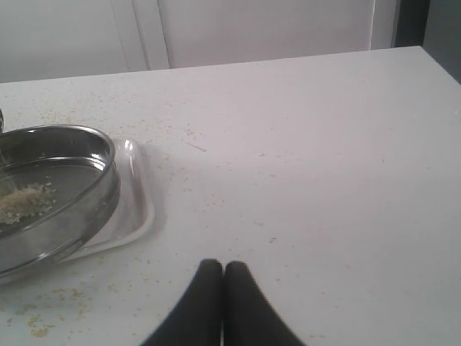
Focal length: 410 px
- How far does the hand have to reach forward to get level with the sieve @ (42,241)? Answer in a sentence.
- The approach-axis offset between the TCP and the sieve @ (42,241) is 18.7cm.
- For alignment with the sieve @ (42,241), would you move the gripper left or right? Answer in a sentence.
- To center on the sieve @ (42,241), the arm must translate left.
